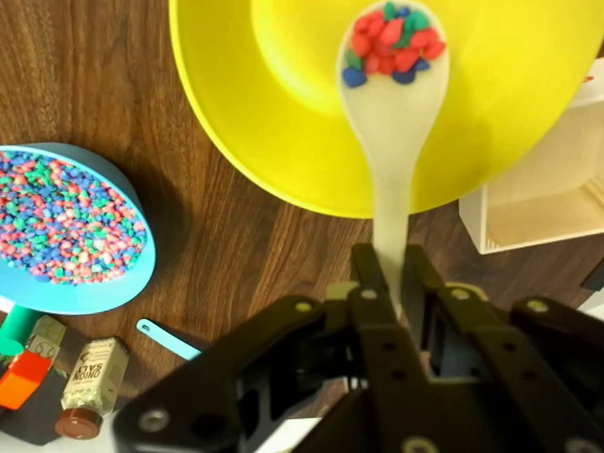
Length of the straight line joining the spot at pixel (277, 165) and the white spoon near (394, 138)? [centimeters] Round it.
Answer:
8
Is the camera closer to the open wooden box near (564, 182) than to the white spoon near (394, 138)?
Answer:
no
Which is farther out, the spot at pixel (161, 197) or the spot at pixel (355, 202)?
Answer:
spot at pixel (161, 197)
